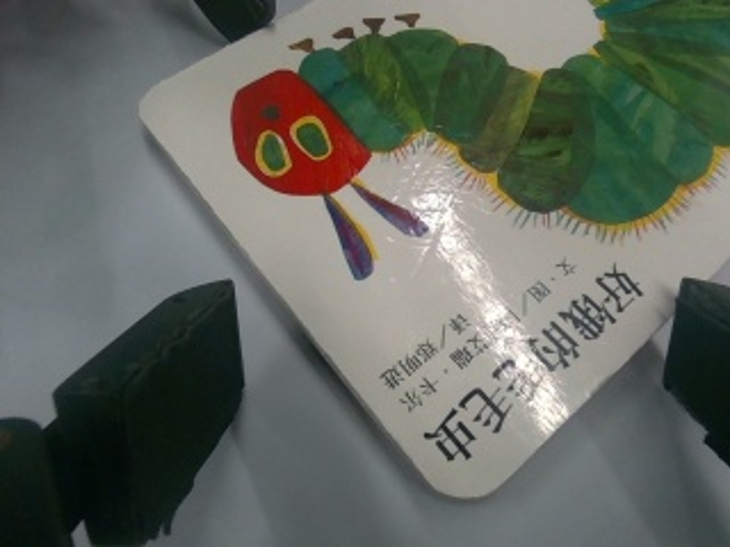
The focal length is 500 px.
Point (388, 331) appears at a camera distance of 10.6 cm.
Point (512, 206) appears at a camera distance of 11.8 cm.
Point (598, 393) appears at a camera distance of 9.8 cm.
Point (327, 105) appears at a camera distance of 13.4 cm.
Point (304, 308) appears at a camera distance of 11.0 cm.
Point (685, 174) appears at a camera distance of 11.9 cm.
